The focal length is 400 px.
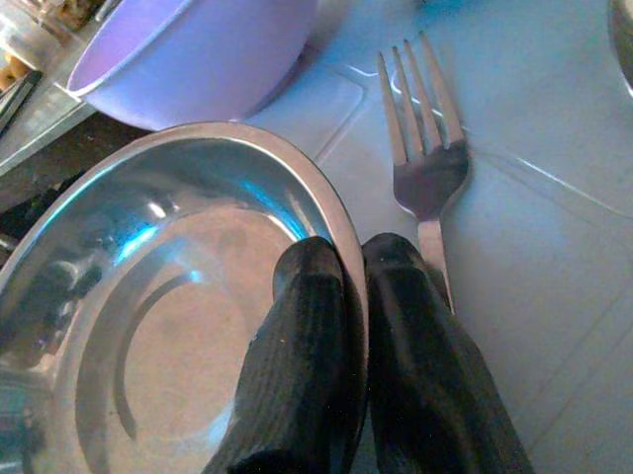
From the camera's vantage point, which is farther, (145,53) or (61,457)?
(145,53)

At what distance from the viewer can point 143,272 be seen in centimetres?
15.8

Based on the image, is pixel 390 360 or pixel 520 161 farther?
pixel 520 161

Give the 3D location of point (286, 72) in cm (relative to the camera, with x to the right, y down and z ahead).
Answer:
(-1.6, -8.4, 21.0)

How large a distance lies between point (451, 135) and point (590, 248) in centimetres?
5.3

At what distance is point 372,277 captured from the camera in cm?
7.6

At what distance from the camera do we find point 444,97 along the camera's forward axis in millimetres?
136

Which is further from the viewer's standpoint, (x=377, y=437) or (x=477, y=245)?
(x=477, y=245)

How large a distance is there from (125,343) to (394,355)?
119mm

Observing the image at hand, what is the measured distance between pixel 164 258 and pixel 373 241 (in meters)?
0.099

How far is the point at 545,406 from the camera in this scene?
8.4 cm

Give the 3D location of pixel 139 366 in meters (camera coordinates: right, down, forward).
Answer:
(-0.060, 0.046, 0.136)

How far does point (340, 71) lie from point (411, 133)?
78 millimetres

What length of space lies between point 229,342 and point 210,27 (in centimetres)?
13.0

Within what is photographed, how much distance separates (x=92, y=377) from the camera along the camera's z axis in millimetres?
143

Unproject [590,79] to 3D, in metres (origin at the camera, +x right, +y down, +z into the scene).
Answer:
(0.078, -0.044, 0.115)

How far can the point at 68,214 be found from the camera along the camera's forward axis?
15.3 centimetres

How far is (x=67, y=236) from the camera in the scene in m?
0.155

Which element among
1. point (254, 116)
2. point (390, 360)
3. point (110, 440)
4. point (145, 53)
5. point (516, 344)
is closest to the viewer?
point (390, 360)

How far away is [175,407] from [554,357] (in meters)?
0.104

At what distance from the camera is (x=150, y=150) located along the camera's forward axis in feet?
0.459

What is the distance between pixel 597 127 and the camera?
10.7cm

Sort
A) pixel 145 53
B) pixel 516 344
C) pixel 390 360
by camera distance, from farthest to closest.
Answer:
pixel 145 53 → pixel 516 344 → pixel 390 360
